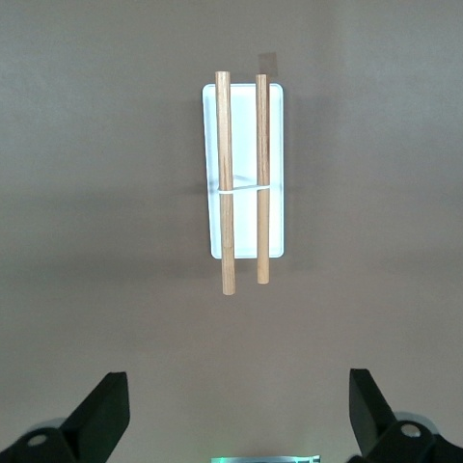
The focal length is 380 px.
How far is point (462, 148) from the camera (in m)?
0.527
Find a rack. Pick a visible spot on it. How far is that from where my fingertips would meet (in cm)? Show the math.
Where the fingertips would meet: at (240, 377), depth ≈ 16.4 cm
Rack: at (226, 174), depth ≈ 39.6 cm
Ahead = object depth − fingertip depth = 39.6 − 16.4 = 23.2 cm
Right of the fingertips ≈ -3.0 cm
Down from the fingertips ≈ -12.7 cm
Total distance = √(ahead² + right² + down²) = √(23.2² + (-3.0)² + (-12.7)²) = 26.6 cm
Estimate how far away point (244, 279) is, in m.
0.567
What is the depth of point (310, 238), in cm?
55.3
